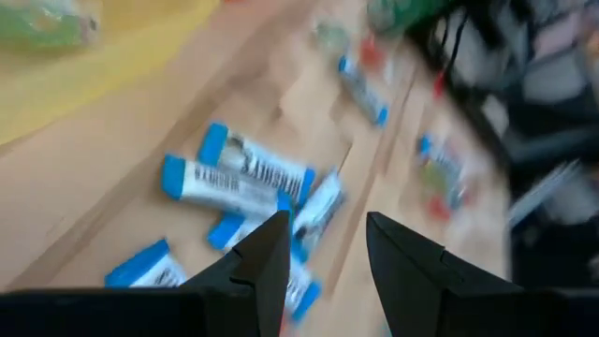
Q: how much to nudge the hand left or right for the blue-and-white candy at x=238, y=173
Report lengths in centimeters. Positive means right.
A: -5.5
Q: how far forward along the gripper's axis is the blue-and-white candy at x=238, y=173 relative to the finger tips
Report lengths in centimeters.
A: 10.1
